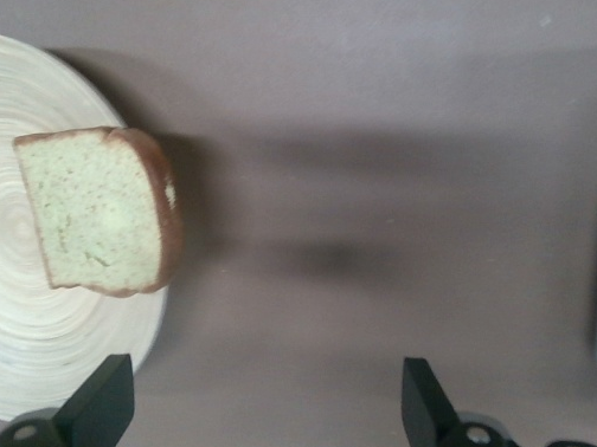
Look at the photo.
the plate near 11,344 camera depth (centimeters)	41.1
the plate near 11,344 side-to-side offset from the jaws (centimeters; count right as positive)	-25.0
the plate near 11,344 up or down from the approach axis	down
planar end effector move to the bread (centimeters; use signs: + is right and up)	[-11.8, 5.1]
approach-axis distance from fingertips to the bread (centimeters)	14.0
